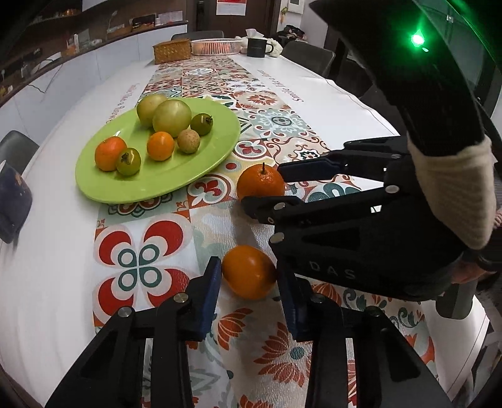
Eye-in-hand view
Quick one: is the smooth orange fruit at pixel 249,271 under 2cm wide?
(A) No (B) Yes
A
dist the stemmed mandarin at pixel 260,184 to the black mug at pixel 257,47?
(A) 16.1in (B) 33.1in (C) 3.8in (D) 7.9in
B
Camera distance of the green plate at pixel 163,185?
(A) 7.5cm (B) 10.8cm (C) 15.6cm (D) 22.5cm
C
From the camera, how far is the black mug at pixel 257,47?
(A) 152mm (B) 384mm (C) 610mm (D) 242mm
C
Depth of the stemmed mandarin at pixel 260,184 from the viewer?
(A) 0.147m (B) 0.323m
A
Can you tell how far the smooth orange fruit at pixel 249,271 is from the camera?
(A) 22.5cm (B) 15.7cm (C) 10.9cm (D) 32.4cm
C
